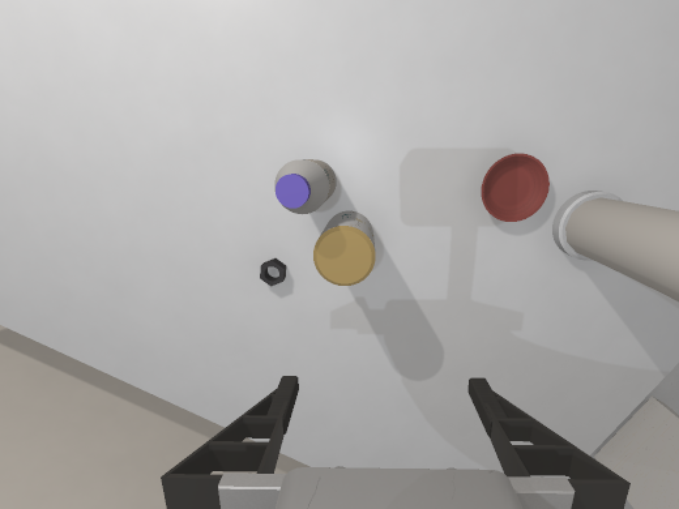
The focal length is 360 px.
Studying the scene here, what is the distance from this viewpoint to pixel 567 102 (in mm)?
435

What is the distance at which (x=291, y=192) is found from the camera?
0.329 m

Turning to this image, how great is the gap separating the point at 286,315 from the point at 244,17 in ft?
1.239

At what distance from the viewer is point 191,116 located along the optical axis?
47.4cm

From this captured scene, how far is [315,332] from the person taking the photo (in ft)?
1.761

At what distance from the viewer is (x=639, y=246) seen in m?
0.321

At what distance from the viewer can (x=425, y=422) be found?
0.563 metres

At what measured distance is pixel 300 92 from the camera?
17.98 inches

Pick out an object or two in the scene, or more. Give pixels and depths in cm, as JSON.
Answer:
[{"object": "bottle", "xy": [298, 187], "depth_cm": 32.8}, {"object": "bowl", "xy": [515, 187], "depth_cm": 46.0}, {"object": "nut", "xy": [270, 278], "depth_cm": 51.1}, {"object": "can", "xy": [345, 249], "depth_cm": 37.6}]

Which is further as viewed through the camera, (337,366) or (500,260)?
(337,366)

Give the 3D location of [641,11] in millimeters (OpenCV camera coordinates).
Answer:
(345, -276, 406)

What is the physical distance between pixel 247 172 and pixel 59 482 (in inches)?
20.62

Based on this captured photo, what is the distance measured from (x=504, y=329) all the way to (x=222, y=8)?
0.551m

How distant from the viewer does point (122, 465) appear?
59.1cm

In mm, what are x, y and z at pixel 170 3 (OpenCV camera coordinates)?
(-193, -289, 445)

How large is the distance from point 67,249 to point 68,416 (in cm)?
30.4
